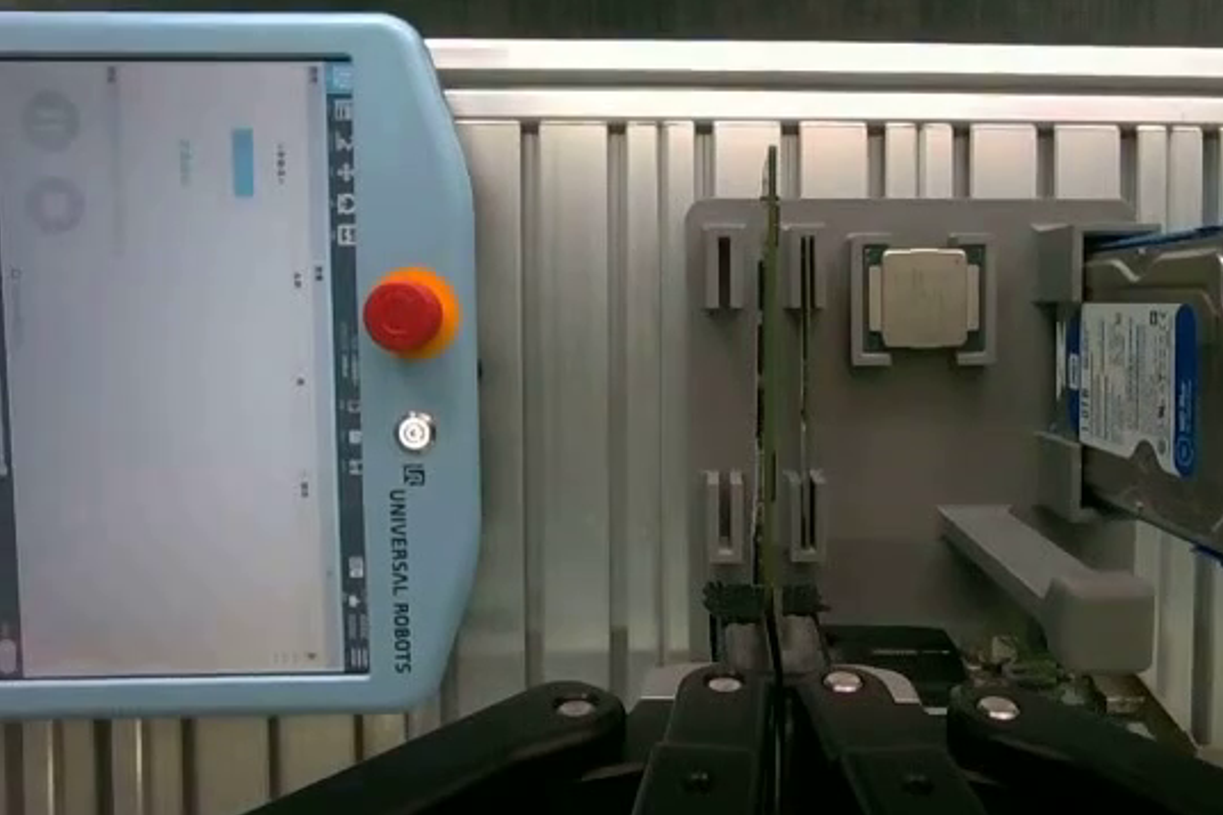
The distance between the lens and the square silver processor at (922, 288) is 39.8 centimeters.
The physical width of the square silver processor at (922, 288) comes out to 4.9 centimeters.
